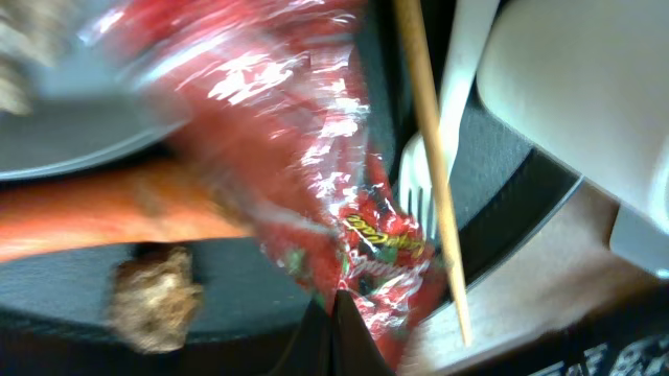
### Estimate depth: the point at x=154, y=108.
about 10.5 centimeters

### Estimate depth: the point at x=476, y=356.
about 27.2 centimeters

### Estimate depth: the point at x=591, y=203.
about 22.5 centimeters

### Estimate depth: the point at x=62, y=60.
about 9.9 centimeters

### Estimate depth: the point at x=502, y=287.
about 23.8 centimeters

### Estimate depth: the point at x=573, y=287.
about 26.8 centimeters

